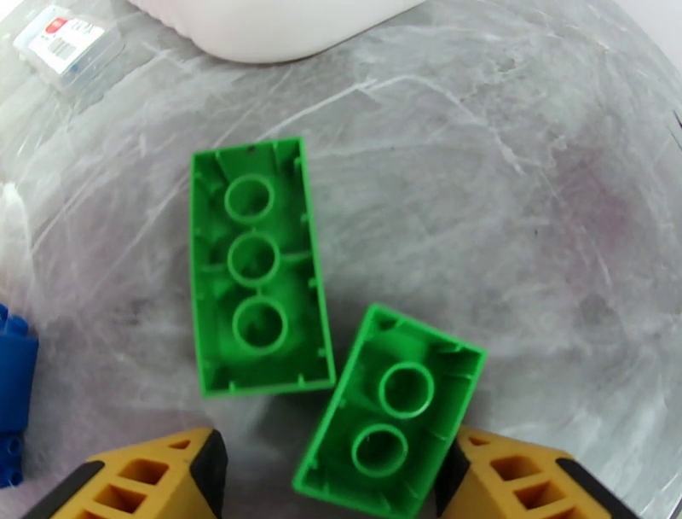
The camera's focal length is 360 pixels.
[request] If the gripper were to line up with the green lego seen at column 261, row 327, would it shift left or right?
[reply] left
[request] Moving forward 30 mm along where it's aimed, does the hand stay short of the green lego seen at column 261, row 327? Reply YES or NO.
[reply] NO
